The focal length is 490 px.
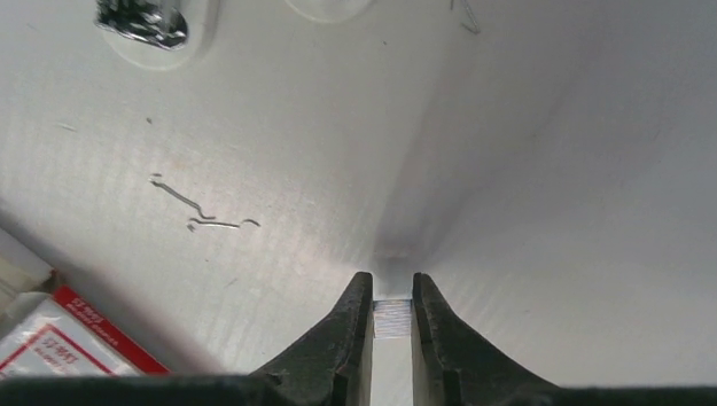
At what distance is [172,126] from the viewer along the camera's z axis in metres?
0.145

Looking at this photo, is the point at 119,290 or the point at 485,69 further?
the point at 119,290

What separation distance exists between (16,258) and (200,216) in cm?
5.8

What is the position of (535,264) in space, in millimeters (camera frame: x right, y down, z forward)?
(56, 20, 153)

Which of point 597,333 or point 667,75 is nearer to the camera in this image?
point 667,75

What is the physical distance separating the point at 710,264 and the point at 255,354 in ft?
0.507

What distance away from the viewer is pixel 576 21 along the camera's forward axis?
0.416ft

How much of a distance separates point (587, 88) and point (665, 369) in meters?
0.106

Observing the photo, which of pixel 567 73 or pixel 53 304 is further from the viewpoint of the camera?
pixel 53 304

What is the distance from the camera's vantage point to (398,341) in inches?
6.56

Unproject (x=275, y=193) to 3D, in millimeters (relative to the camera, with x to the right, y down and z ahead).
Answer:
(-24, -3, 150)

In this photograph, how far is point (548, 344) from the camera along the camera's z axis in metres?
0.163

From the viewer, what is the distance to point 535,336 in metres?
0.162

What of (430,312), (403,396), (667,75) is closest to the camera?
(430,312)

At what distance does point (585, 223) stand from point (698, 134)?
1.57 inches

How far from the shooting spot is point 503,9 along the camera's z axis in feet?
0.418

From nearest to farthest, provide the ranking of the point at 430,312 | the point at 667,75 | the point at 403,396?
the point at 430,312, the point at 667,75, the point at 403,396

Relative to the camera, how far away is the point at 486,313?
0.160 meters

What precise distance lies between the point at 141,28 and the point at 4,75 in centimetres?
5.1

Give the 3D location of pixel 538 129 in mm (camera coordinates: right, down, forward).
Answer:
(51, -21, 137)

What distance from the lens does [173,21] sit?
125mm

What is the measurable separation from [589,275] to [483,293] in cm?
3.4

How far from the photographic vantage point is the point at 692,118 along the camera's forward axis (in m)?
0.133
